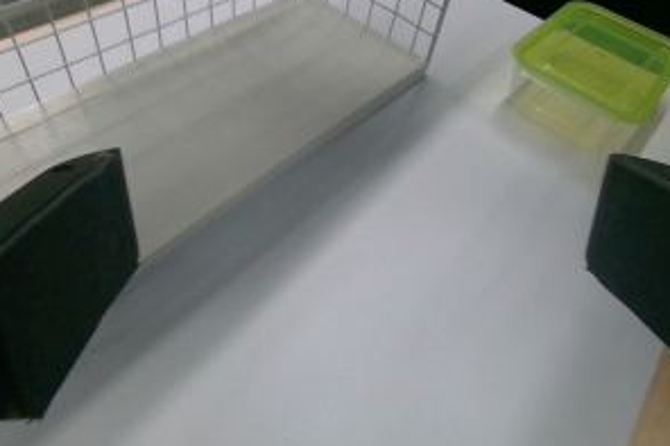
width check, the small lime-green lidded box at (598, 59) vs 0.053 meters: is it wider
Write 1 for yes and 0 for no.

1

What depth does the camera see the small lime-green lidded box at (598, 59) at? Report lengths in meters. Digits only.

0.427

